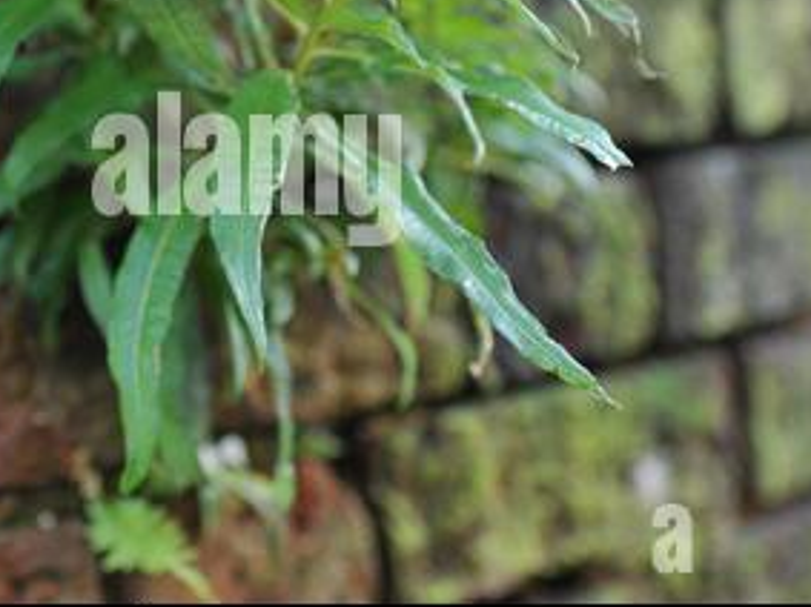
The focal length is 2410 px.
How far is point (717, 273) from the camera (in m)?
1.40
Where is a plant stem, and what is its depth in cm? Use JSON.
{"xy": [322, 27], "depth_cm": 98.8}
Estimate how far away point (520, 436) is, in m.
1.28
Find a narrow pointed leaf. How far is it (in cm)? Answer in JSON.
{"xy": [454, 253], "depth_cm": 94.1}
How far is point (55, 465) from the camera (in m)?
1.11
